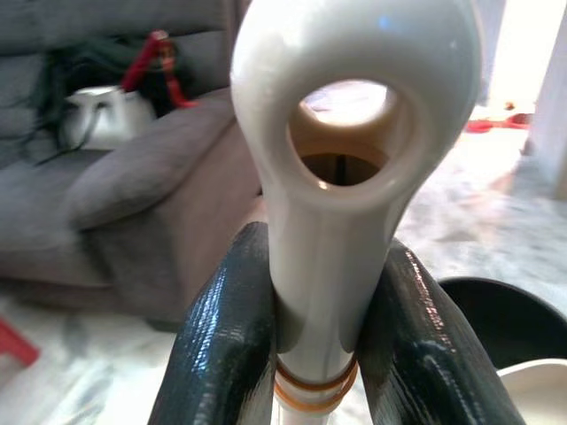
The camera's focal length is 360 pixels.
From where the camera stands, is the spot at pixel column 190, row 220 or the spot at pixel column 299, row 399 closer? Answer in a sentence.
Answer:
Between the spot at pixel column 299, row 399 and the spot at pixel column 190, row 220, the nearer to the camera turns out to be the spot at pixel column 299, row 399.
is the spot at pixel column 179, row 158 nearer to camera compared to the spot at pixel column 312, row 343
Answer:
No
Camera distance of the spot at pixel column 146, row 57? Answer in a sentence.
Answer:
From where the picture was taken, the spot at pixel column 146, row 57 is about 93.1 cm away.
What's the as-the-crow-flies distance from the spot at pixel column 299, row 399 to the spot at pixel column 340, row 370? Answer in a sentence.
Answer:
The real-world distance between the spot at pixel column 299, row 399 and the spot at pixel column 340, row 370 is approximately 1.5 cm.
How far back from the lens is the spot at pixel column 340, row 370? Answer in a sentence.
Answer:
Judging by eye, the spot at pixel column 340, row 370 is 8.4 cm from the camera.
